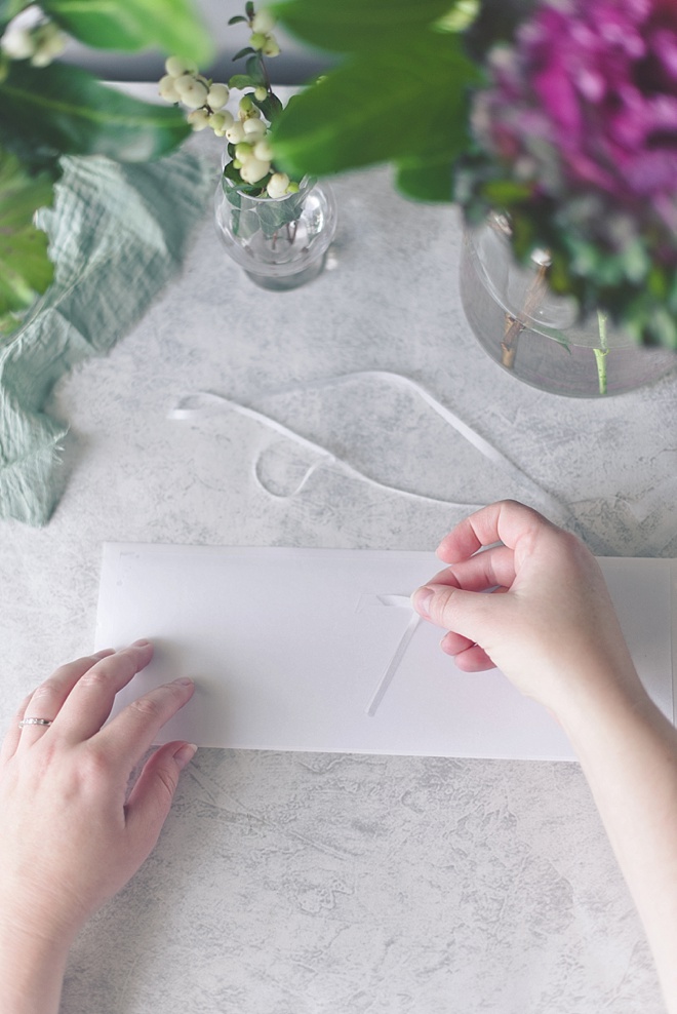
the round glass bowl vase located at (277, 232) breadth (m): 0.08
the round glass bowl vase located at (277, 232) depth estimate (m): 0.90
